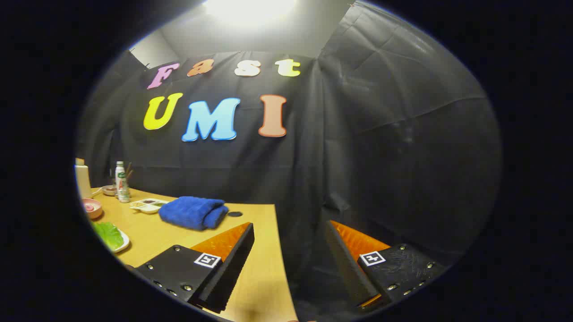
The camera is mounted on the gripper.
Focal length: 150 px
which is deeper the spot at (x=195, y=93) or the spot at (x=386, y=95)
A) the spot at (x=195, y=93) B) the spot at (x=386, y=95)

A

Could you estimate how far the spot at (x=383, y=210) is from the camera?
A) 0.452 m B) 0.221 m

A

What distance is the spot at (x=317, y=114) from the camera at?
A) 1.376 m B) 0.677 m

B

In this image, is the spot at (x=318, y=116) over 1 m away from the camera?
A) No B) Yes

A

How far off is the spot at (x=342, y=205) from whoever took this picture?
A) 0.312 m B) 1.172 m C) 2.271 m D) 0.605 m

D

